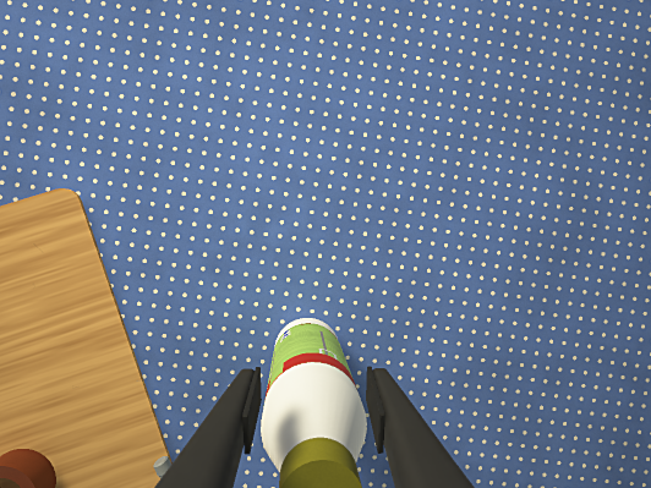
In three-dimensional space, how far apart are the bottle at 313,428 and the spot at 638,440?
Approximately 31.9 centimeters

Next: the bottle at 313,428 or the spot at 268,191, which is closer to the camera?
The bottle at 313,428

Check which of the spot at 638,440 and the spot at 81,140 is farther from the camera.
The spot at 638,440

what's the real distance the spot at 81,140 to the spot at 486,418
Approximately 38.0 centimeters

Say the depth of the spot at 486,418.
Approximately 28.8 centimeters

